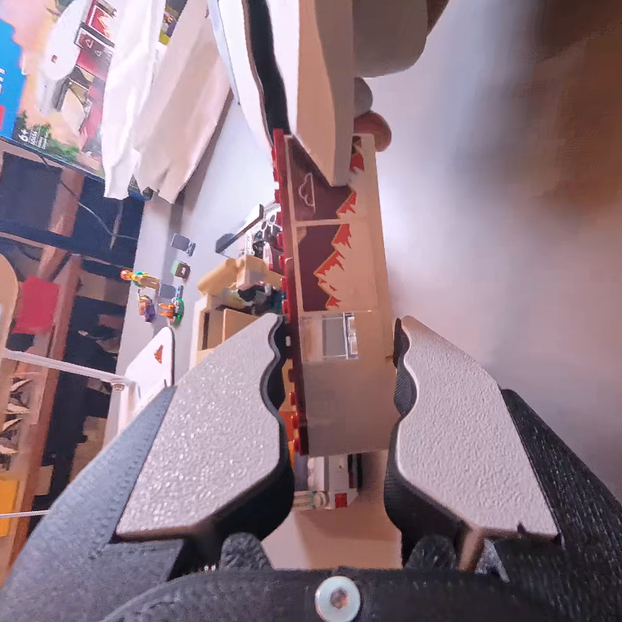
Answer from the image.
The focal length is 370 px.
(1) What depth would a depth sensor at the camera report for the toy-brick wall panel seen at x=343, y=267?
Solution: 130 millimeters
(2) Give the 3D distance separating the toy-brick wall panel seen at x=343, y=267 and the toy set box seen at x=41, y=22.
Solution: 635 millimeters
(3) Please verify whether the lens is less than 1000 millimeters from the toy set box seen at x=41, y=22. (Y/N)
Solution: Y
(4) Along the viewing direction, how far away is the surface at x=505, y=386?
Solution: 140 millimeters
(5) how far the surface at x=3, y=452 from the surface at x=341, y=103
Solution: 2044 millimeters
(6) Which of the surface at x=64, y=431 and the surface at x=508, y=259 is at the greater distance from the camera?
Solution: the surface at x=64, y=431
(7) From where the camera is, is the surface at x=199, y=549 the more distant one compared to the surface at x=268, y=218? (Y/N)
Solution: N
(8) How far is the surface at x=3, y=452 from me, looking through this camera?
Solution: 1591 millimeters
